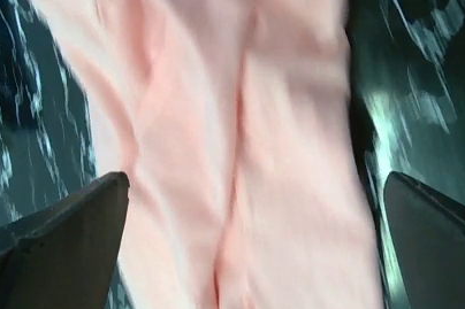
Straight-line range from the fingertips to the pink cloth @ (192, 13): 112 mm.
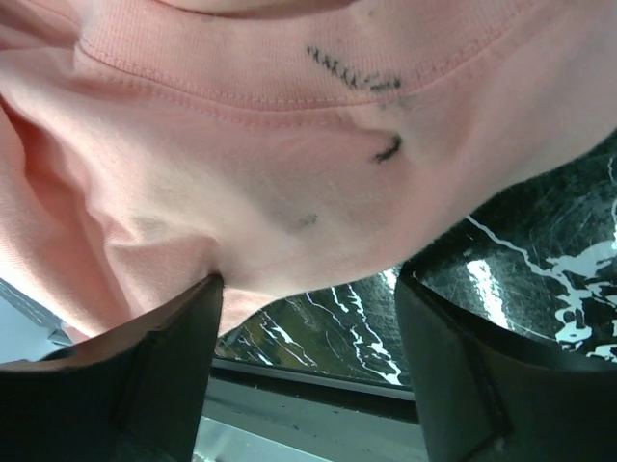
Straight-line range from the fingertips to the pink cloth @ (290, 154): 67 mm.
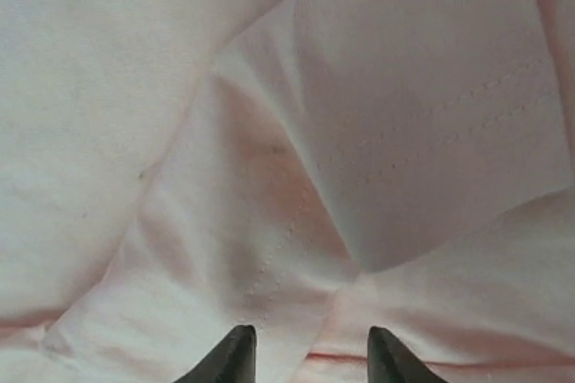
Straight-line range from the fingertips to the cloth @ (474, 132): 66 mm.
